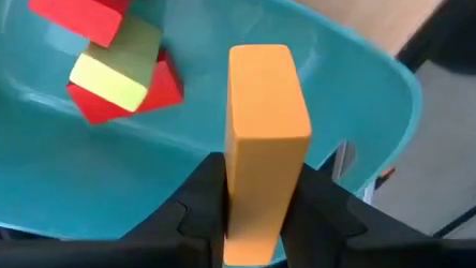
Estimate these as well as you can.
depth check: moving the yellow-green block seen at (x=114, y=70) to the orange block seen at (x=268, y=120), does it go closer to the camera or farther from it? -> closer
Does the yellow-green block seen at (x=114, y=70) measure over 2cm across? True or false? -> True.
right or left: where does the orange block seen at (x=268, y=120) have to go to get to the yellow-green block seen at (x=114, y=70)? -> left
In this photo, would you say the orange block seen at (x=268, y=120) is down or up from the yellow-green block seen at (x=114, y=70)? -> down
